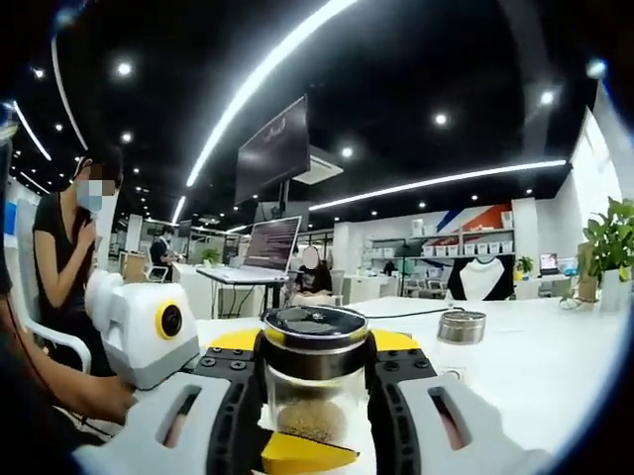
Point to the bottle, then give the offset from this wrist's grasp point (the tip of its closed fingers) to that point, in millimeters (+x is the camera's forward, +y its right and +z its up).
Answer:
[315, 396], offset (-52, -11, -17)

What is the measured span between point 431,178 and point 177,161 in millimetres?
5053

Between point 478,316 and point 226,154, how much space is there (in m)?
4.069

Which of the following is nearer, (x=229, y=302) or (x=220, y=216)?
(x=229, y=302)

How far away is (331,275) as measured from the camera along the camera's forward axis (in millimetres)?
2566

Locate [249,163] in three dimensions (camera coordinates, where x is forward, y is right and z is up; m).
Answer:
(0.995, -0.338, 0.381)

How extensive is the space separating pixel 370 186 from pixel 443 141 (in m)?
2.113

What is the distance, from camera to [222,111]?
2.306m

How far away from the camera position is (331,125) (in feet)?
8.816

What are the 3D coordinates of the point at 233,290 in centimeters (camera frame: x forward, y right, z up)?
(200.9, -84.5, -54.8)

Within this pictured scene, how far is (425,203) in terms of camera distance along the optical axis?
4920 mm

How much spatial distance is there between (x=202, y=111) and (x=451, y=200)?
5729 millimetres

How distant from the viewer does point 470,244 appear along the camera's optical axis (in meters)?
3.814

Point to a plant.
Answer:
[609,242]

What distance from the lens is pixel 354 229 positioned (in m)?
6.034

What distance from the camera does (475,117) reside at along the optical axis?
73.47 inches

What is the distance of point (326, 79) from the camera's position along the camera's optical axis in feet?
6.082

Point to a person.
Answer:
(69,247)

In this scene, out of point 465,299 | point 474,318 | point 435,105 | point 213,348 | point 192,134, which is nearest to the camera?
point 213,348

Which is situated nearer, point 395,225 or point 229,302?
point 229,302
